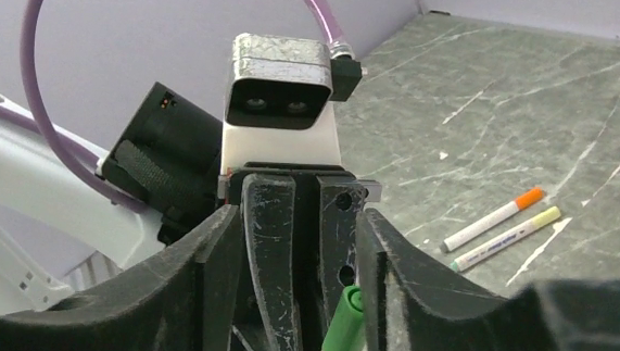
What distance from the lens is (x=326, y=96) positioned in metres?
0.201

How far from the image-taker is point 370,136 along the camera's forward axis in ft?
2.304

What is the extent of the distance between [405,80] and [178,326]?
742 millimetres

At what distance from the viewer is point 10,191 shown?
30.5 cm

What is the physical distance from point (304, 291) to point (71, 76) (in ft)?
1.984

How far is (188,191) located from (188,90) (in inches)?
20.40

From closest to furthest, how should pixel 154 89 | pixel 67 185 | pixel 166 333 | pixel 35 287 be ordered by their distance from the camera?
pixel 166 333, pixel 154 89, pixel 67 185, pixel 35 287

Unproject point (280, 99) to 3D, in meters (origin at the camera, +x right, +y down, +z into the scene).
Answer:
(-0.013, -0.032, 0.200)

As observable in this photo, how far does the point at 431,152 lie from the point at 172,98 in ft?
1.372

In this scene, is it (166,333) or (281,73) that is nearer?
(166,333)

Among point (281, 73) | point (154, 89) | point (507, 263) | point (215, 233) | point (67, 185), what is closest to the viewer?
point (215, 233)

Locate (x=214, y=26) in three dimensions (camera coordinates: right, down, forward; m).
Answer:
(-0.152, -0.237, 0.743)

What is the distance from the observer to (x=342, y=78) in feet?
0.682

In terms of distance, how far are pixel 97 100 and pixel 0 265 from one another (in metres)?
0.367

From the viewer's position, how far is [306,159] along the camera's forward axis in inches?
9.00

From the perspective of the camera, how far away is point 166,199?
0.282 m

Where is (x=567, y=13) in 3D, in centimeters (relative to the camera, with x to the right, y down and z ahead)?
(38.2, -24.0, 68.0)

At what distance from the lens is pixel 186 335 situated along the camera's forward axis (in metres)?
0.070

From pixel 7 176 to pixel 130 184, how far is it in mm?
86

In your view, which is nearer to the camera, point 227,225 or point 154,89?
point 227,225

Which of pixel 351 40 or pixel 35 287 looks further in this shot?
pixel 351 40

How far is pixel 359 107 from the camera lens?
2.528 ft

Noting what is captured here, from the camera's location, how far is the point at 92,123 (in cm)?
70.6
